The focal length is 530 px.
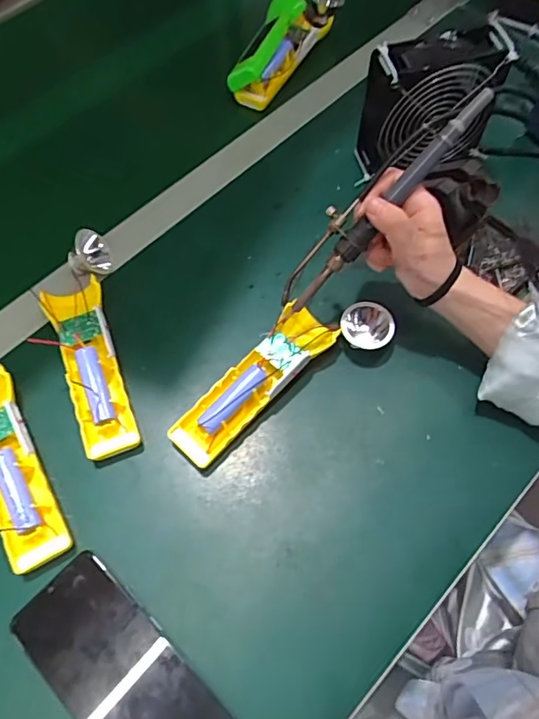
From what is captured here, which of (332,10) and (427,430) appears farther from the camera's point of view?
(332,10)

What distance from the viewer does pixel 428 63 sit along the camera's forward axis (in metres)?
0.454

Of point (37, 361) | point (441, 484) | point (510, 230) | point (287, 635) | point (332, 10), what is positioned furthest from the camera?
point (332, 10)

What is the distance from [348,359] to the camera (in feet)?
1.529

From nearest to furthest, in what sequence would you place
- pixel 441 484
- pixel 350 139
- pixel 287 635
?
pixel 287 635
pixel 441 484
pixel 350 139

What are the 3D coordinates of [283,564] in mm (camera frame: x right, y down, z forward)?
(11, 155, 399)

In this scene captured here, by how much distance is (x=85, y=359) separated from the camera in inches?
17.21

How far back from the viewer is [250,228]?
526 mm

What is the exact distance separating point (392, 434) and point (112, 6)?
0.818 metres

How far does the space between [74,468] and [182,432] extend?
0.301 ft

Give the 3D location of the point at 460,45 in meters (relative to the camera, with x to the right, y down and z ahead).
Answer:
(0.168, -0.275, 0.465)

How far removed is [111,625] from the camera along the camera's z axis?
373 mm

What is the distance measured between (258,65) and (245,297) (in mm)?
285

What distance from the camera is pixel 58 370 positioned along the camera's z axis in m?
0.463

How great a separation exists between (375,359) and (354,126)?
28.8cm

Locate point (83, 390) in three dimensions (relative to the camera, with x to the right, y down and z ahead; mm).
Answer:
(-152, 25, 434)

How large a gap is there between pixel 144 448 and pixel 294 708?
0.704ft

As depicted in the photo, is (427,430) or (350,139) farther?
(350,139)

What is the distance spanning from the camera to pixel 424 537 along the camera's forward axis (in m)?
0.407

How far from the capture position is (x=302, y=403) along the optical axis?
0.446 m

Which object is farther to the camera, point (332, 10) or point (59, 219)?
point (59, 219)

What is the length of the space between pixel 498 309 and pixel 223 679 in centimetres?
34.3

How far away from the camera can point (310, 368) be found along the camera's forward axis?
1.515ft
